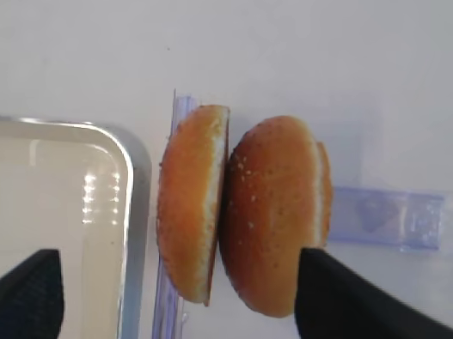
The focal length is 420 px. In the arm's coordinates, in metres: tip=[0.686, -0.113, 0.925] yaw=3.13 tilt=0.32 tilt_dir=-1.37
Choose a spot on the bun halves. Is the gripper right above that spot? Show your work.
Bun halves: at (250, 211)
Where the gripper would land: (185, 246)
Offset right in the picture ≈ 0.026 m
Offset up in the picture ≈ 0.013 m
Picture right, in the arm's axes = (cos(yaw), sin(yaw)) = (cos(3.13), sin(3.13)) = (-1.000, 0.012)
Picture up, in the arm's axes = (-sin(yaw), cos(yaw)) = (-0.012, -1.000)
Move = offset right × picture right + offset up × picture up = 0.026 × (-1.000, 0.012) + 0.013 × (-0.012, -1.000) = (-0.026, -0.013) m
Goal = tip + move = (0.686, -0.113) + (-0.026, -0.013) = (0.660, -0.126) m
Distance to move = √((-0.026)² + (-0.013)²) = 0.029 m
Lined up (within 0.02 m)? 0.029 ≥ 0.02, so no
